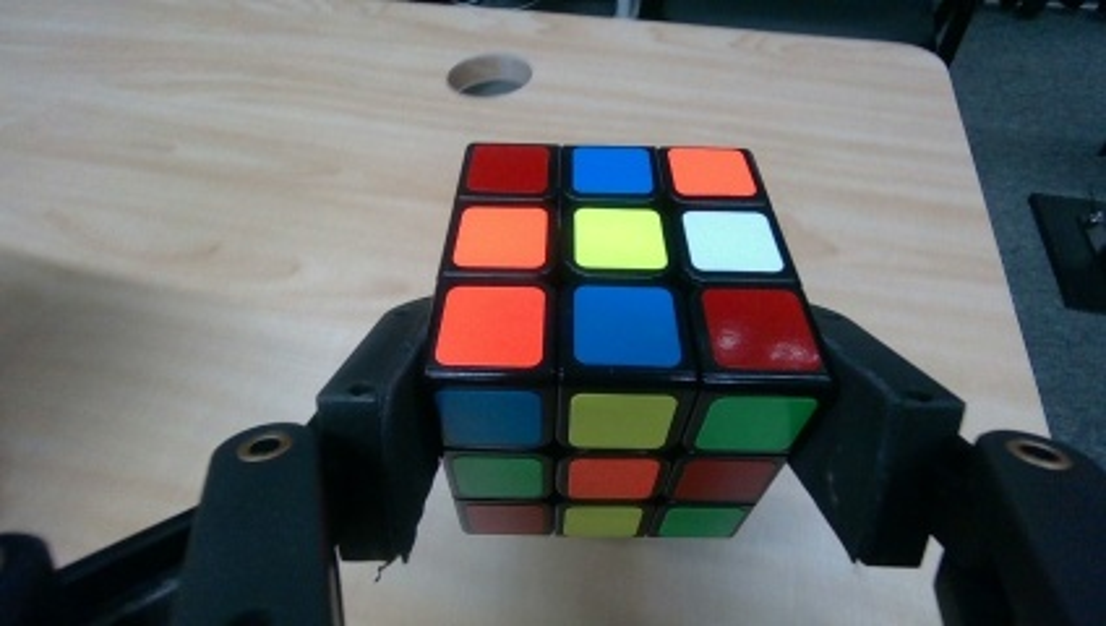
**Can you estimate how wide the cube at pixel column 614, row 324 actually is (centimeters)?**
5.2

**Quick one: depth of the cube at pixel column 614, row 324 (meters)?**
0.077

